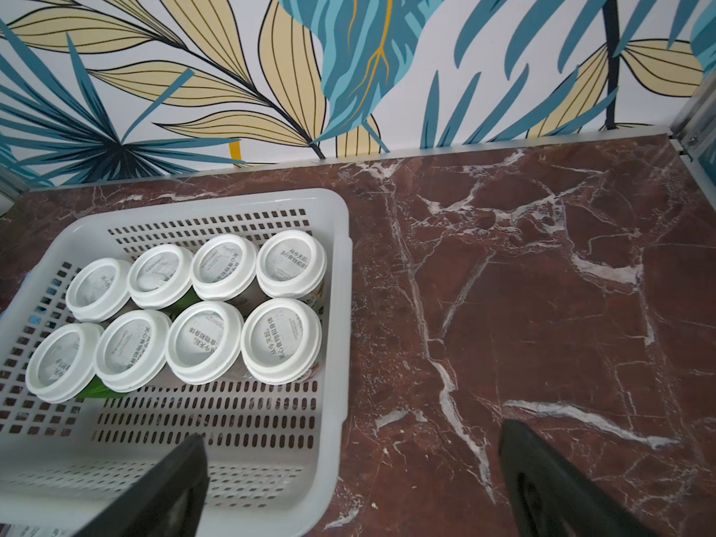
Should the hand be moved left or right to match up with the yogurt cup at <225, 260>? left
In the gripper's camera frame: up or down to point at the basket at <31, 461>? down
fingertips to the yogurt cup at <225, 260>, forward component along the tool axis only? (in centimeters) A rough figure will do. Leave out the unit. 23
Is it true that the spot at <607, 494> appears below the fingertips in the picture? yes
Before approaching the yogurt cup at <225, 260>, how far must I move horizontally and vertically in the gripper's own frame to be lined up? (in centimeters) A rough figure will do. 14 to the left, then 5 down
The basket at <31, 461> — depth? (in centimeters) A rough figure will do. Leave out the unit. 29
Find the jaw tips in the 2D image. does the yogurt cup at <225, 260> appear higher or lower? higher
